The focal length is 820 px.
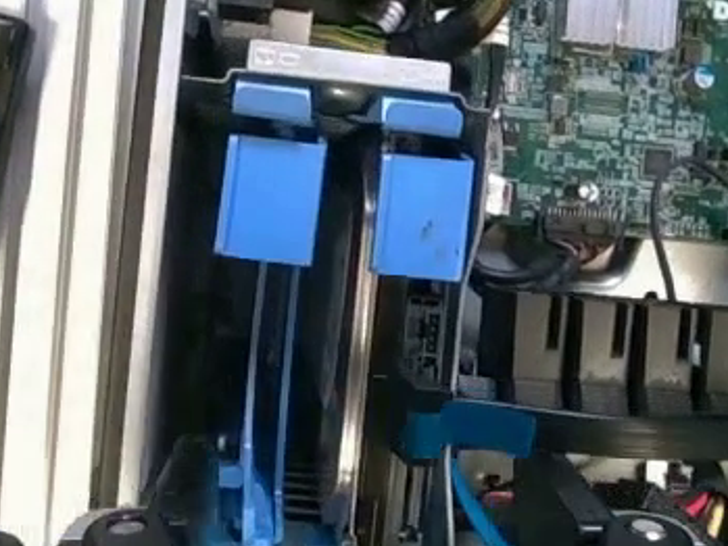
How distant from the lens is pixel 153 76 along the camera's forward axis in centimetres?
15.7

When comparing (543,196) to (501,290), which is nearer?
(501,290)

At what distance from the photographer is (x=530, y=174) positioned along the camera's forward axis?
32.5 centimetres

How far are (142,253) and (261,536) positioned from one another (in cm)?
7.8

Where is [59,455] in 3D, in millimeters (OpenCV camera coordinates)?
(-122, 73, 328)

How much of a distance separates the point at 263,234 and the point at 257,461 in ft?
0.22

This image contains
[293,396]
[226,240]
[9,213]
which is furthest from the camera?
[9,213]

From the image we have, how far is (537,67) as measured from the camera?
0.32 metres

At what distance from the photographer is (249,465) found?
0.20 m

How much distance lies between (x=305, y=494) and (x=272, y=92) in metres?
0.11

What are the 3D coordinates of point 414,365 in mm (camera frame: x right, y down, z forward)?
(11, 21, 190)

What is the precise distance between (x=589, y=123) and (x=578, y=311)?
104mm

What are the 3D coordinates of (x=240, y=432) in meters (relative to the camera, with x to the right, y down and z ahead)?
(-0.031, 0.040, 0.210)

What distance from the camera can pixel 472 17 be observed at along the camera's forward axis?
9.58 inches

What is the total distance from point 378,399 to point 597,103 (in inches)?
7.41

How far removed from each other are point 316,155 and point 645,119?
0.654 ft

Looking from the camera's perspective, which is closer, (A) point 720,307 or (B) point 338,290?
(B) point 338,290

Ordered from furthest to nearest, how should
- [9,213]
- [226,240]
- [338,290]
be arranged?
[9,213]
[338,290]
[226,240]

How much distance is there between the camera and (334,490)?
19.6cm

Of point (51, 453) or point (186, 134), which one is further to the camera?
point (51, 453)

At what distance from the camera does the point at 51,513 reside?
331mm

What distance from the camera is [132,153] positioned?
15.8cm

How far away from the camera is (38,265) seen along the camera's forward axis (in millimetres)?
321
